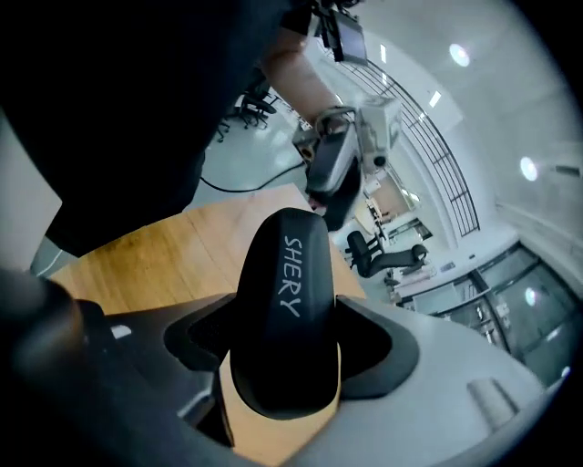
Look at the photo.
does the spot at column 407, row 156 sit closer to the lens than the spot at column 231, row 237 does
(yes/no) No
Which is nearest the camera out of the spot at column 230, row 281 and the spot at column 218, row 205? The spot at column 230, row 281
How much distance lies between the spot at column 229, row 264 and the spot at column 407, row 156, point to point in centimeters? 509.0 centimetres
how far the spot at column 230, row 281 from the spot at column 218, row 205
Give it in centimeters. 18.1 centimetres
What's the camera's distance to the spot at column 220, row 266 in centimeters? 25.8 centimetres
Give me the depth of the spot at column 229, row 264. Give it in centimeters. 27.2 centimetres
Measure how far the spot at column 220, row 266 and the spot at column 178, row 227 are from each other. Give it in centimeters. 11.6 centimetres
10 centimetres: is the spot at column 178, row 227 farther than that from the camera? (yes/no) Yes
